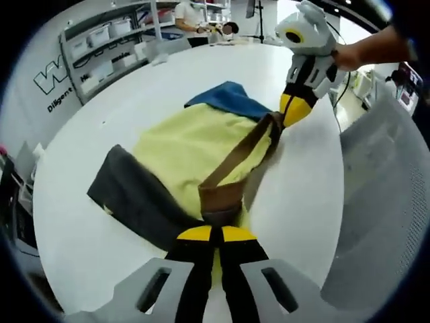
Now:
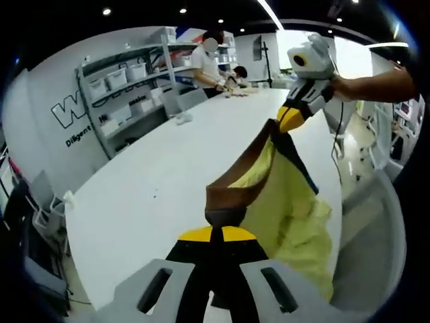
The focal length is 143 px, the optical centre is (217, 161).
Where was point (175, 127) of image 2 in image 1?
[149, 68]
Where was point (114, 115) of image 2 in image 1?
[95, 71]
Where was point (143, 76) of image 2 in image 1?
[127, 31]
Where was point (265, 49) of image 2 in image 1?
[260, 8]
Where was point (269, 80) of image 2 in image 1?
[260, 37]
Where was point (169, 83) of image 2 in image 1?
[155, 37]
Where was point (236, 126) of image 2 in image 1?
[212, 60]
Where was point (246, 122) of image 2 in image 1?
[224, 57]
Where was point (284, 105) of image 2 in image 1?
moved
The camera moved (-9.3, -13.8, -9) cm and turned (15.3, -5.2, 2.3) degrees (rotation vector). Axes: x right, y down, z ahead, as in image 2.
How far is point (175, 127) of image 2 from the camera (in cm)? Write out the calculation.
Same point in image 1: (149, 68)
Lens distortion: too large to triangulate
Depth by eye ≈ 96.9 cm
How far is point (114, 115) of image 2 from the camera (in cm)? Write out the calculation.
Same point in image 1: (95, 71)
Lens distortion: too large to triangulate
Depth by eye ≈ 169.6 cm
